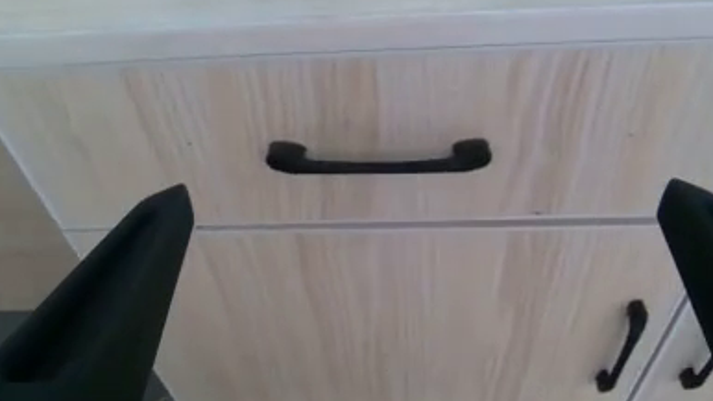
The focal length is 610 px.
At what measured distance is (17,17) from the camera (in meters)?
0.343

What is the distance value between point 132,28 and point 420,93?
159 millimetres

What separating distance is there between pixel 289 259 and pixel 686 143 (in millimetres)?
292

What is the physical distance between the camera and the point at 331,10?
32.5cm

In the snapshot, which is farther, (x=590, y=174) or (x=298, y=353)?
(x=298, y=353)

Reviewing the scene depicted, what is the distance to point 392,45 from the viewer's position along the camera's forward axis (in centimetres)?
32.3

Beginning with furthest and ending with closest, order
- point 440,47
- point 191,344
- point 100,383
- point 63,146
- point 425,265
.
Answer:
1. point 191,344
2. point 425,265
3. point 63,146
4. point 440,47
5. point 100,383

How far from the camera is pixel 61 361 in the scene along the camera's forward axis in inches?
3.23

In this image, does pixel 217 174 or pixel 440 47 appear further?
pixel 217 174

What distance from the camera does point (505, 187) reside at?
0.406 meters

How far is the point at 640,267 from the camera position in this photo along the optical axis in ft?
1.539

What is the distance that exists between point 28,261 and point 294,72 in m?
1.147

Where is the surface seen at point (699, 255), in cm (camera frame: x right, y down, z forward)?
(6.3, 1.0, 10.7)

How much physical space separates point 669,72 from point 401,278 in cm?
24.8

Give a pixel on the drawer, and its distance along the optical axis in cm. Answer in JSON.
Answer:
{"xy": [379, 135], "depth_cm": 37.0}

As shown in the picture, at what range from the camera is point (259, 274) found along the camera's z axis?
488 mm

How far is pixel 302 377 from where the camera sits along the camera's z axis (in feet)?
1.923

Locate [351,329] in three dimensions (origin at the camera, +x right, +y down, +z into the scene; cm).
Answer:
(-0.5, 11.6, 53.7)
